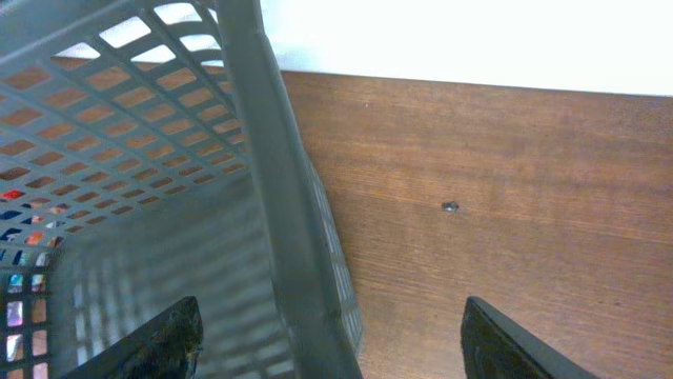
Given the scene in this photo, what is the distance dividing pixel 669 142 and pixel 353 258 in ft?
1.08

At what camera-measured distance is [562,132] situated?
0.35 metres

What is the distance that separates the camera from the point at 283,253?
0.336 feet

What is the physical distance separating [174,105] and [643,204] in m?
0.43

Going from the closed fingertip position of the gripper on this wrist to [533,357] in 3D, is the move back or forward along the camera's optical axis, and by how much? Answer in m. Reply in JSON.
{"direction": "back", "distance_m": 0.032}

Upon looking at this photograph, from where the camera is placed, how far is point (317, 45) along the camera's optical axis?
384 millimetres

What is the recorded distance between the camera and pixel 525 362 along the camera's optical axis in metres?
0.06

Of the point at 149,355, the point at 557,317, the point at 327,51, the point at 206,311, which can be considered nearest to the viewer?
the point at 149,355

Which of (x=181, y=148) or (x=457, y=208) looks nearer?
(x=181, y=148)

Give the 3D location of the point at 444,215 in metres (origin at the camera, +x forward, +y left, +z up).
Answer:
(0.361, -0.117, -0.029)

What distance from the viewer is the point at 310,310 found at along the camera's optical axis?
9.7 centimetres

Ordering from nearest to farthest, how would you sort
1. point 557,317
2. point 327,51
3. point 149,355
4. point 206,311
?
1. point 149,355
2. point 557,317
3. point 206,311
4. point 327,51

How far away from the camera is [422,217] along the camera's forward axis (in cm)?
36.6

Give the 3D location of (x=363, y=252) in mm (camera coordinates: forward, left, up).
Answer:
(372, -33, -69)

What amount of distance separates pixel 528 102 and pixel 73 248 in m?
0.56

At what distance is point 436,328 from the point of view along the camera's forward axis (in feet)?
1.10

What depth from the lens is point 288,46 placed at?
0.40m

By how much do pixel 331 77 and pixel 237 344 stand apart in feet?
1.07

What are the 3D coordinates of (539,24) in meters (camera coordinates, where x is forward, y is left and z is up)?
(0.284, -0.174, 0.137)

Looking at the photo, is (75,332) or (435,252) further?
(75,332)

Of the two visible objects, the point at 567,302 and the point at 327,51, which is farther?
the point at 327,51

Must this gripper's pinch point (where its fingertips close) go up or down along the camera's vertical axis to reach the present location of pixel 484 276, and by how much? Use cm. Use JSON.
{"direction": "down", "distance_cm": 5.3}

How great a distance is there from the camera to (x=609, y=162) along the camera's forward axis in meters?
0.34

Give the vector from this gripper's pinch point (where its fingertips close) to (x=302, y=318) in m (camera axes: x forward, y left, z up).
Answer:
(0.002, 0.009, -0.002)

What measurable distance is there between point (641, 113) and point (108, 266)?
600 mm

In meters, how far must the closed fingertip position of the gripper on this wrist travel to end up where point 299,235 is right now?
0.02

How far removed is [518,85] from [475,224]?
0.16m
